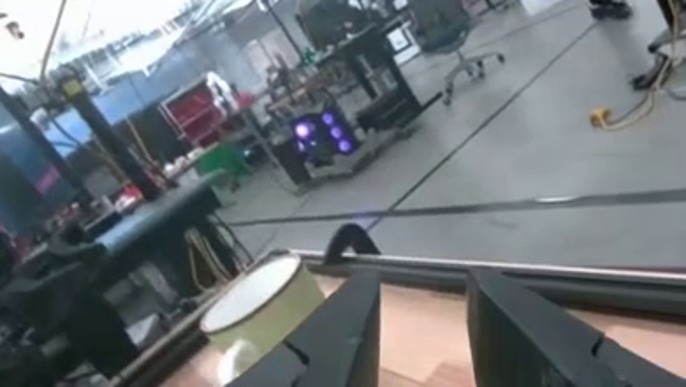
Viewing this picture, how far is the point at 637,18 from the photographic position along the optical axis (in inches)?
149.75

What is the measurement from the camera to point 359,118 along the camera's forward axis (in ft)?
15.717

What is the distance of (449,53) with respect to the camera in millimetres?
5255

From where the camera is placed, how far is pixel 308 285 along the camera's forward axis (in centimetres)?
44.4

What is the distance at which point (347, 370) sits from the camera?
0.220 feet

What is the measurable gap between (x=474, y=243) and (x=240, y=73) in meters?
3.137

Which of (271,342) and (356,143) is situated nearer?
(271,342)

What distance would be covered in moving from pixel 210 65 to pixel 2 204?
389.1 cm

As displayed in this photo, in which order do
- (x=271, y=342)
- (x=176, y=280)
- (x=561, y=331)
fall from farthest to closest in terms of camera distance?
(x=176, y=280)
(x=271, y=342)
(x=561, y=331)

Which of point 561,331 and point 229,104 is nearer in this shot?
point 561,331

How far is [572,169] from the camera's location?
2.542 m

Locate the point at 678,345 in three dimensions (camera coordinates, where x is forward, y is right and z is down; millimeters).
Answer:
(319, 192, 87)

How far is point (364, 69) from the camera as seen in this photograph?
16.410ft

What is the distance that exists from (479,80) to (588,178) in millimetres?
2712

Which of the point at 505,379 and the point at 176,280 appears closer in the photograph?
the point at 505,379

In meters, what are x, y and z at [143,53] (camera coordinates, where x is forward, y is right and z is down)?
(4.744, -1.631, -1.147)

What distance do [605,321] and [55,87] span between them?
144.9 cm

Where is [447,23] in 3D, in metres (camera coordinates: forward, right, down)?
(5.176, 0.960, -1.551)

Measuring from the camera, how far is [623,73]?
3.164 m

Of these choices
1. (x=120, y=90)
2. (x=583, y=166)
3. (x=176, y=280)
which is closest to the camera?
(x=583, y=166)

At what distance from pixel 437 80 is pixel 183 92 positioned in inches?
88.32

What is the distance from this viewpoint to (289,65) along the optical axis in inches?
200.11

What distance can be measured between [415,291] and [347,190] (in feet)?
12.400
